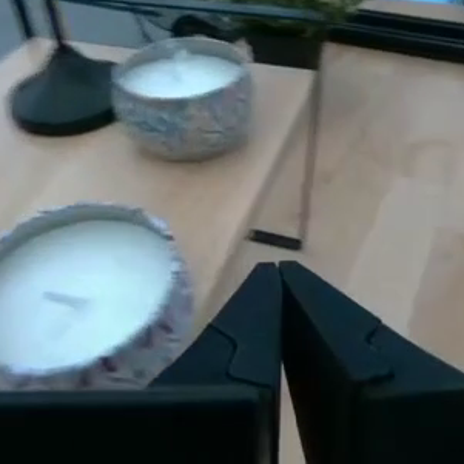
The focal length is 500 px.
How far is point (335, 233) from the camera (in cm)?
39.0
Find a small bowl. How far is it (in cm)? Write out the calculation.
Pixel: (188, 127)
Edges: (113, 98), (252, 98)
Size in pixels = 252 − 113 = 139 px
Actual size ≈ 5.9 cm
Distance from the camera = focal length × actual size ÷ size in pixels = 500 × 5.9 ÷ 139 = 21.2 cm
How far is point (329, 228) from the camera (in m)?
0.395
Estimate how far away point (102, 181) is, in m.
0.220
